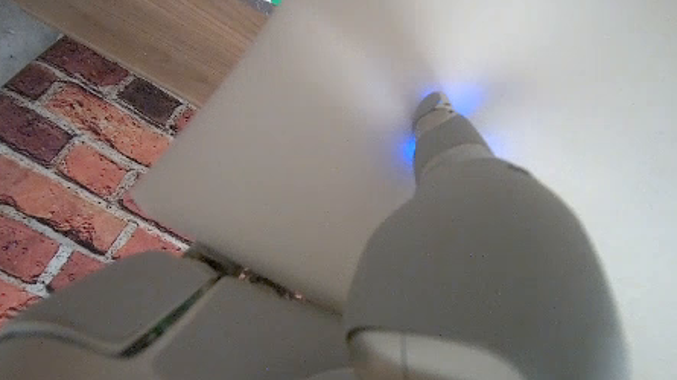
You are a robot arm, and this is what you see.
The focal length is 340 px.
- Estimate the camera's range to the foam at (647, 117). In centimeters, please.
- Approximately 13.0 cm.
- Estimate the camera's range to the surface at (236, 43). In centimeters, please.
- Approximately 45.4 cm.
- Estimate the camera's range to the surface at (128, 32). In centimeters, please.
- Approximately 52.4 cm.
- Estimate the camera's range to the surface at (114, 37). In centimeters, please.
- Approximately 54.6 cm.
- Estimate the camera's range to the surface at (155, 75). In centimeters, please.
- Approximately 58.2 cm.
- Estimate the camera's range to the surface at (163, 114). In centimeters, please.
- Approximately 59.0 cm.
